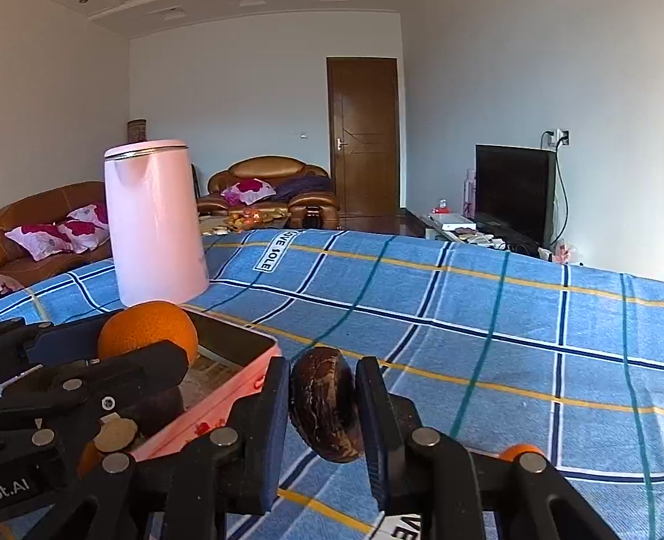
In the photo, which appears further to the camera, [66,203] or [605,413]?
[66,203]

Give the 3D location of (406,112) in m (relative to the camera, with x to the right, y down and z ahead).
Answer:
(0.942, -1.958, 4.119)

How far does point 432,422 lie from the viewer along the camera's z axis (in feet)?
0.772

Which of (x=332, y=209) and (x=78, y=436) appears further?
(x=332, y=209)

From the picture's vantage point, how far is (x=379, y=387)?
0.332ft

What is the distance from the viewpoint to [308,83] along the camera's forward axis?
397.5 centimetres

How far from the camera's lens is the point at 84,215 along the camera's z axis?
7.944ft

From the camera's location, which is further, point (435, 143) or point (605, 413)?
point (435, 143)

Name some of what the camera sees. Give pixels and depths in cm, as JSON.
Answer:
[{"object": "tin", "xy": [234, 340], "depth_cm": 29.7}, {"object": "dark brown wrinkled fruit", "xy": [325, 413], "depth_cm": 10.6}]

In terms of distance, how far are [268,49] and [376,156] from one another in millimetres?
1948

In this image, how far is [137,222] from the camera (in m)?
0.400

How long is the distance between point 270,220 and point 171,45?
299.1 centimetres

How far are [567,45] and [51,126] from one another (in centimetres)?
399.1

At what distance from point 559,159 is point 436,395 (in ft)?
5.478

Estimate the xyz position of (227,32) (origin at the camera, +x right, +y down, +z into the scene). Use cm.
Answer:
(-128.7, -299.0, 364.5)

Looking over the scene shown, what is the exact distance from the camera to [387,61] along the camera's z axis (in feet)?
12.960

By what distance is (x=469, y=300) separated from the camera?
0.371m

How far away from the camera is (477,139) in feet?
7.599
